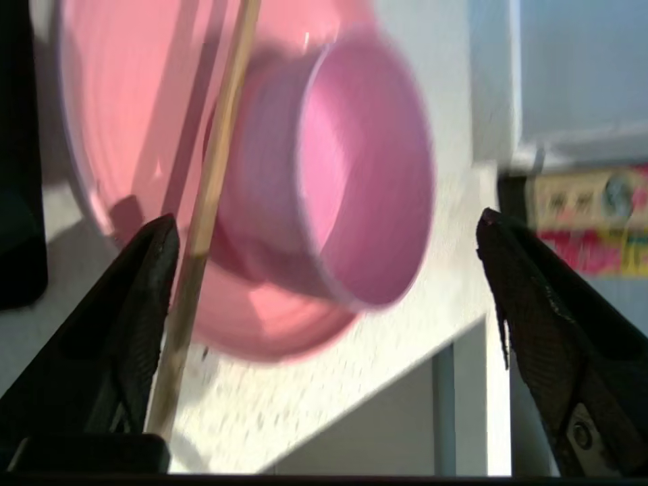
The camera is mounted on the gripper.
[request] Depth-wise, the plate at (125,88) or the spot at pixel (235,370): which comes first?
[reply] The plate at (125,88).
[request] Estimate the real-world distance between the spot at pixel (474,131) and the wooden chopstick at (207,195).
[reply] 363 mm.
[request] Between the spot at pixel (18,59) and the spot at pixel (474,131), what's closest to the camera?
[reply] The spot at pixel (18,59).
[request] Distance of the wooden chopstick at (207,195) from the lens?
[reply] 145 mm.
[request] How far does the spot at pixel (263,271) lie from the point of view of this shot?
[reply] 176 mm.
[request] How far from the camera would you say the spot at pixel (239,461) is?
[reply] 197 mm.
[request] The spot at pixel (520,152) — depth?
[reply] 440 mm.
